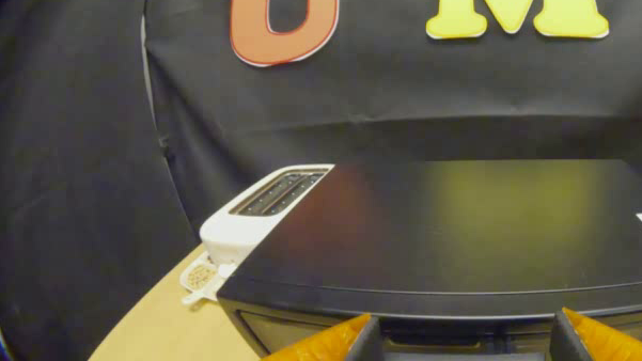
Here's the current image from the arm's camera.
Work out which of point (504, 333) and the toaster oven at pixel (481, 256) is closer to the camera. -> The nearer one is point (504, 333).
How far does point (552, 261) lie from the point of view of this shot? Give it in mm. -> Point (552, 261) sits about 147 mm away.
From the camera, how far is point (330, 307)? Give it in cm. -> The depth is 16.7 cm.
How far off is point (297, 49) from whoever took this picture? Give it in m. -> It's about 0.631 m away.
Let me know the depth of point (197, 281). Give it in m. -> Around 0.498 m.
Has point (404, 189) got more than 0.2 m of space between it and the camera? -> yep
